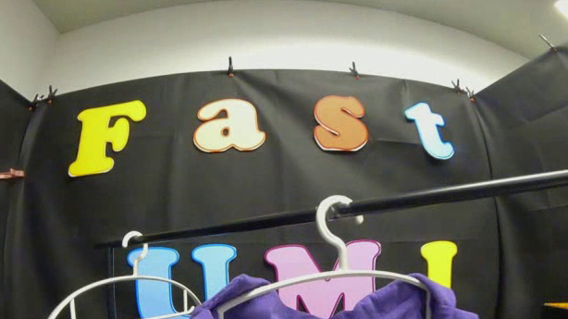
What's the as-the-crow-flies distance from pixel (203, 11) to pixel (74, 175)?
A) 100.0 centimeters B) 150.6 centimeters
Answer: B
Where along the depth axis is pixel (74, 175), counting from the camera?
A) 80.3 centimeters B) 151.9 centimeters
Answer: A
From the camera, how far is pixel (403, 310)?
A) 34.1 centimeters B) 160.5 centimeters C) 74.0 centimeters
Answer: A
